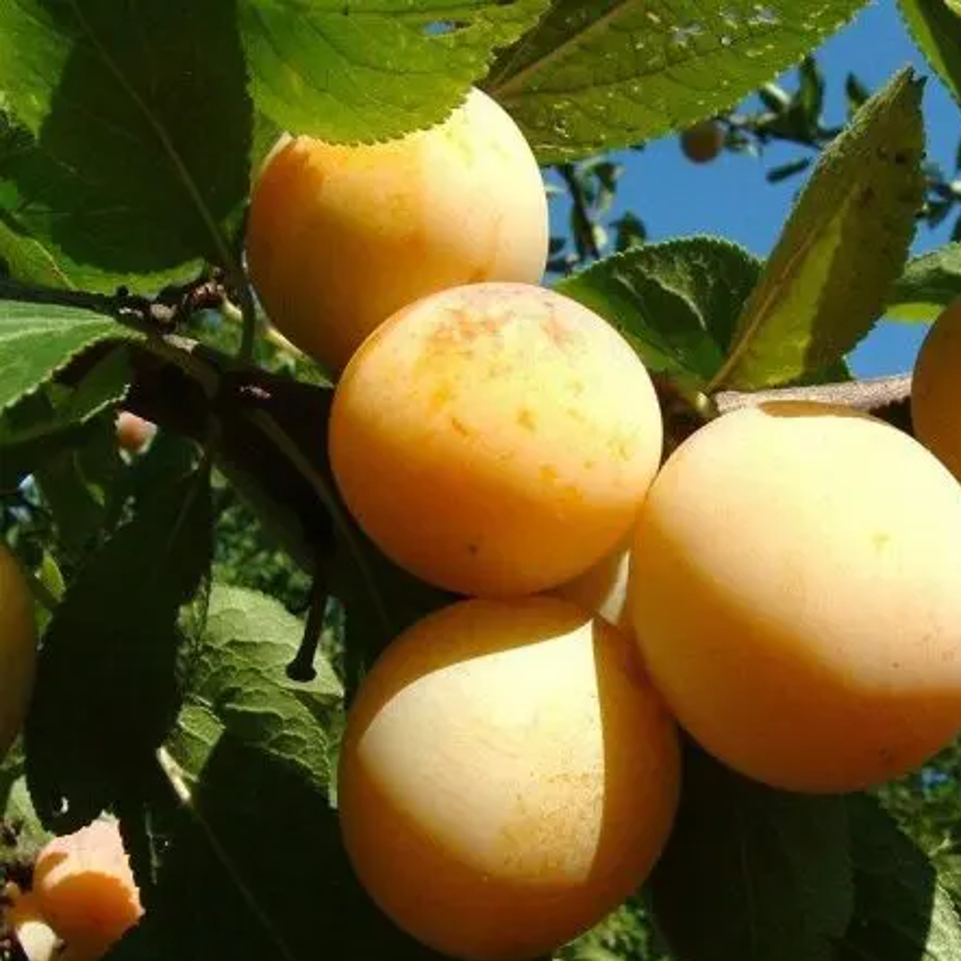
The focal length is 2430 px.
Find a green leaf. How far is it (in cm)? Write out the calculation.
Location: (116, 657)
Endpoints: (55, 827), (190, 475)
Apparent span = √((190 - 55)² + (827 - 475)²) = 377 px
Real span ≈ 3.7 cm
Depth = focal length · real span / apparent span = 2430 · 3.7 / 377 = 23.8 cm
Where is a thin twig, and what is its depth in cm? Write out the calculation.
Location: (311, 622)
Endpoints: (301, 681), (327, 551)
Apparent span = √((327 - 301)² + (681 - 551)²) = 133 px
Real span ≈ 1.3 cm
Depth = focal length · real span / apparent span = 2430 · 1.3 / 133 = 23.8 cm
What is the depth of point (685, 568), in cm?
20.5
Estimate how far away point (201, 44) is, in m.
0.22
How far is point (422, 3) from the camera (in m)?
0.22
